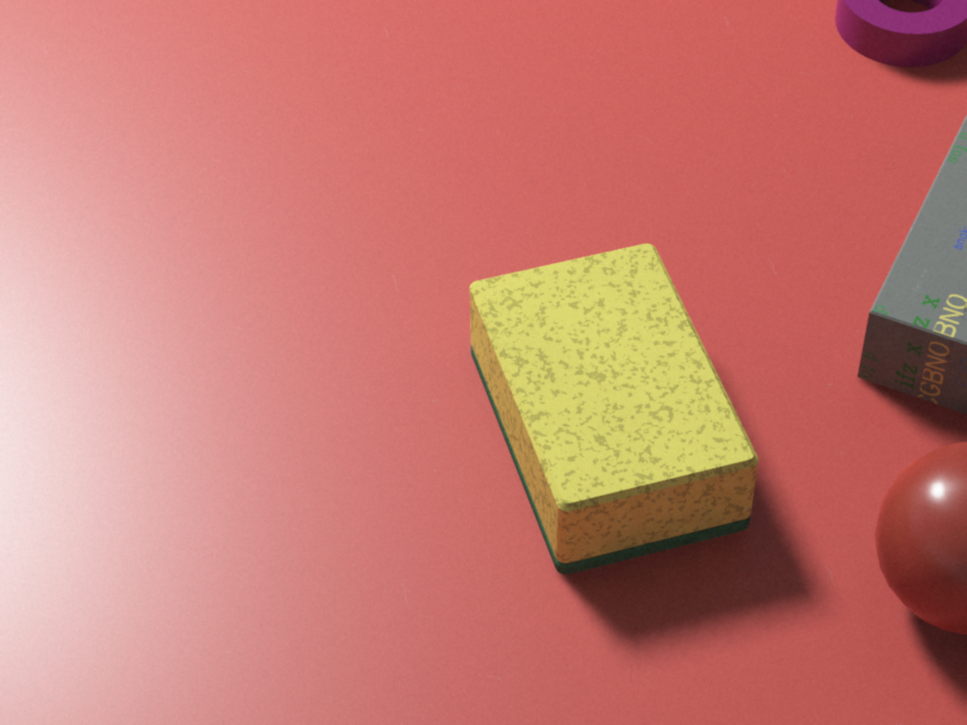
distance from camera to the sponge seen at 610,408	79 cm
the spot at pixel 80,401 depth value	84 cm
the spot at pixel 417,100/the spot at pixel 951,608 closer to camera	the spot at pixel 951,608
